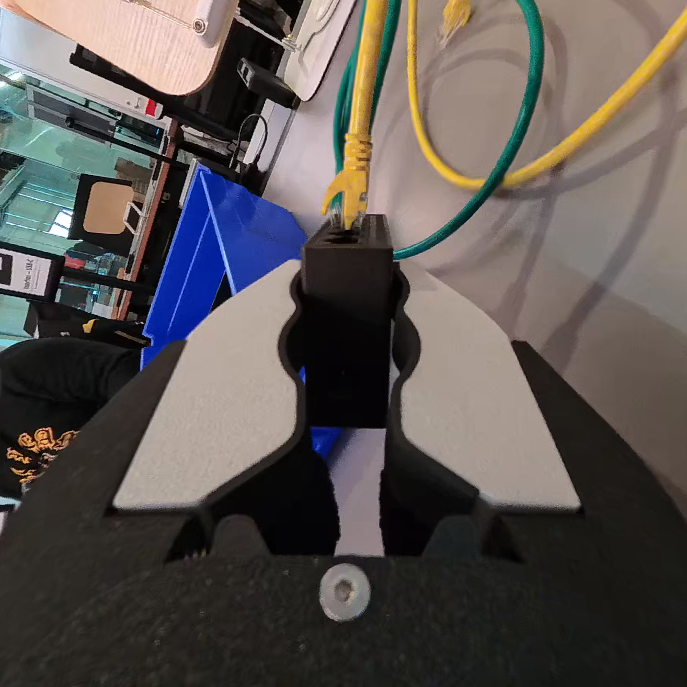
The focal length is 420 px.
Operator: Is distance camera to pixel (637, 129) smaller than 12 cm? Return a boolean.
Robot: false
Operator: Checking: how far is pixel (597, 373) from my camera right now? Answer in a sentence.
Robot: Relative to the camera, pixel (597, 373) sits at a depth of 15.6 cm.
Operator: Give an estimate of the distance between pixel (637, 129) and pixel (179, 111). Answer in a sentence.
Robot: The estimated distance from pixel (179, 111) to pixel (637, 129) is 187.1 cm.
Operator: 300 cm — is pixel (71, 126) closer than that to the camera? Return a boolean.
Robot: true
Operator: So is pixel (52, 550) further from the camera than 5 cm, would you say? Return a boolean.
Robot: true
